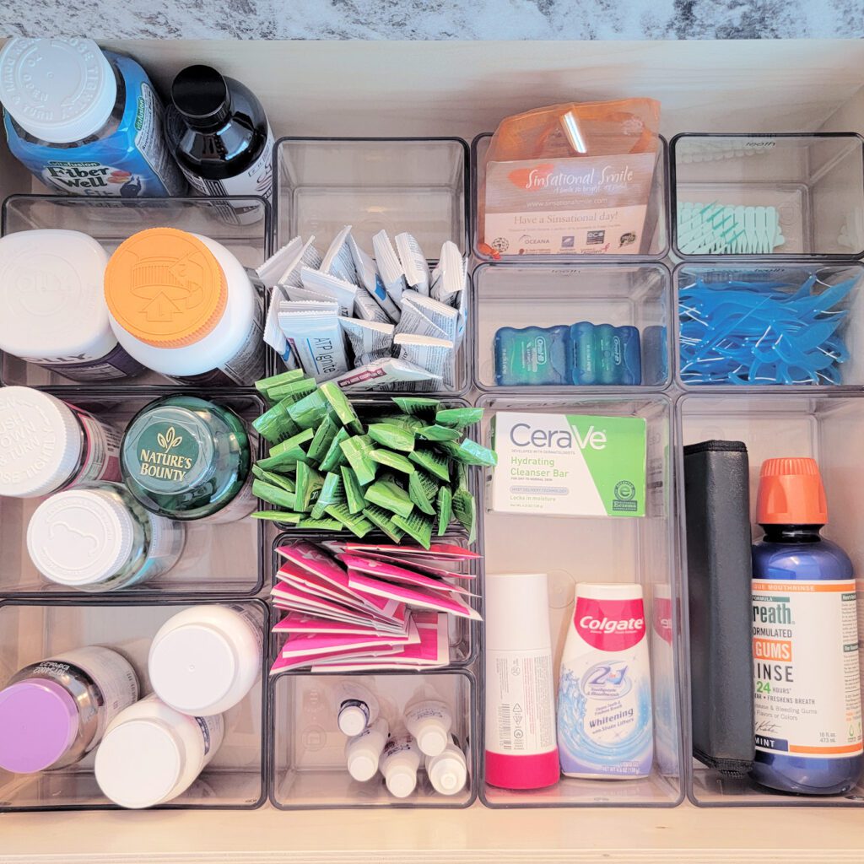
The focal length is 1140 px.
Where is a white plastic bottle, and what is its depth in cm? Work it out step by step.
Position in the image: (607, 686)
Edges: (605, 778), (608, 582)
Apparent size = √((608 - 605)² + (778 - 582)²) = 196 px
Physical size ≈ 12.7 cm
Distance = focal length × physical size / apparent size = 1140 × 12.7 / 196 = 73.9 cm
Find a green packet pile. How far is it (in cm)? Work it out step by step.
Position in the image: (364, 462)
Edges: (252, 424), (493, 464)
Apparent size = √((493 - 252)² + (464 - 424)²) = 244 px
Physical size ≈ 14.4 cm
Distance = focal length × physical size / apparent size = 1140 × 14.4 / 244 = 67.3 cm
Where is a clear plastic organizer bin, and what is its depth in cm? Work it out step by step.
Position in the image: (602, 564)
Edges: (588, 397), (619, 805)
Apparent size = √((619 - 588)² + (805 - 397)²) = 409 px
Physical size ≈ 27.4 cm
Distance = focal length × physical size / apparent size = 1140 × 27.4 / 409 = 76.4 cm
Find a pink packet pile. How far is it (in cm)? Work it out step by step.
Position in the image: (368, 607)
Edges: (277, 607), (475, 596)
Apparent size = √((475 - 277)² + (607 - 596)²) = 198 px
Physical size ≈ 11.9 cm
Distance = focal length × physical size / apparent size = 1140 × 11.9 / 198 = 68.5 cm
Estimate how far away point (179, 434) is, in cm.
66.3
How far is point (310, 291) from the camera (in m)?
0.683
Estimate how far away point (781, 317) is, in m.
0.759
